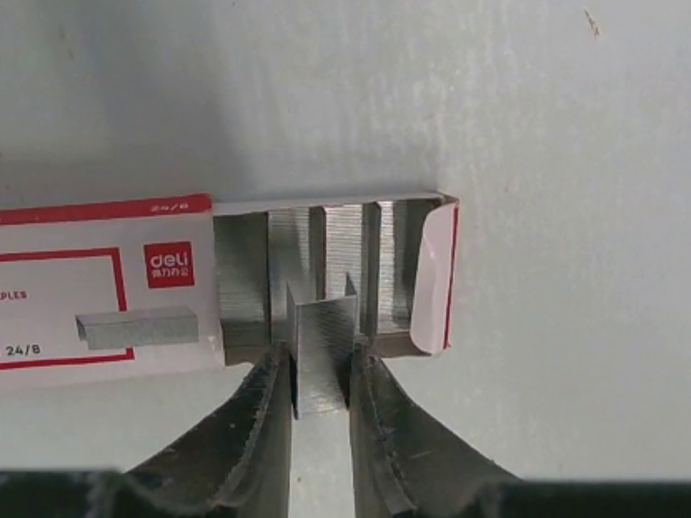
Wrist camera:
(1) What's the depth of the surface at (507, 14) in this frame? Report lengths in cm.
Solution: The camera is 14.3 cm from the surface at (507, 14).
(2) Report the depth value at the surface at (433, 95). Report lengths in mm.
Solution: 146 mm or so.
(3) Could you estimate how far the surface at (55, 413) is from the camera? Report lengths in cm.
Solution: 16.1 cm, roughly.
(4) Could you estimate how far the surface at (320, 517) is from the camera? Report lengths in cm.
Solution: 18.6 cm, roughly.
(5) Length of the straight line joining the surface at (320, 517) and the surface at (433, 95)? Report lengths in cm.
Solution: The distance is about 12.1 cm.
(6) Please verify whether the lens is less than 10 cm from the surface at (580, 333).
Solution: no
